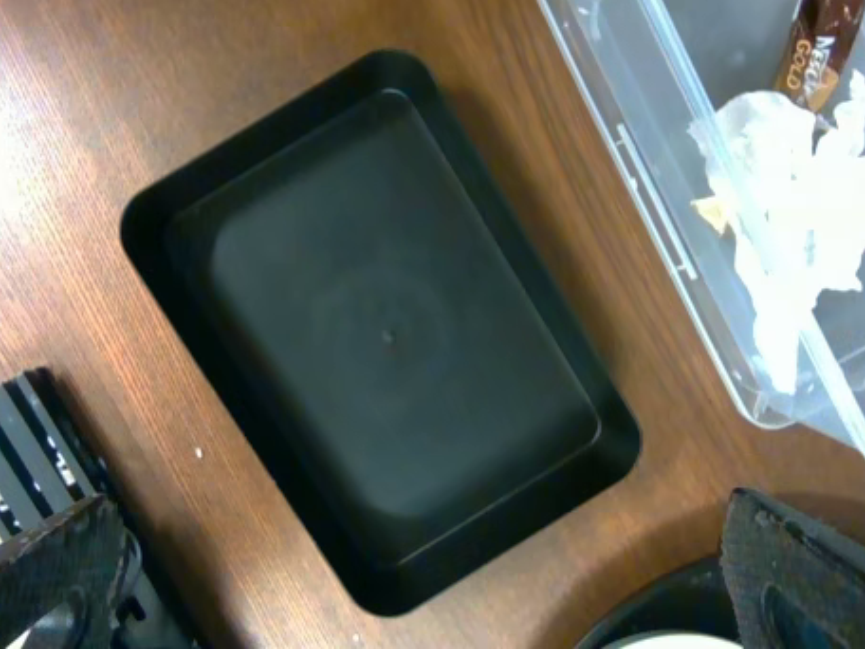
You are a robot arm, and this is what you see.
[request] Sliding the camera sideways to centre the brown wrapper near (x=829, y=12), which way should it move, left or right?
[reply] right
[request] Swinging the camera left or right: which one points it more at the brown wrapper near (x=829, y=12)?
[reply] right
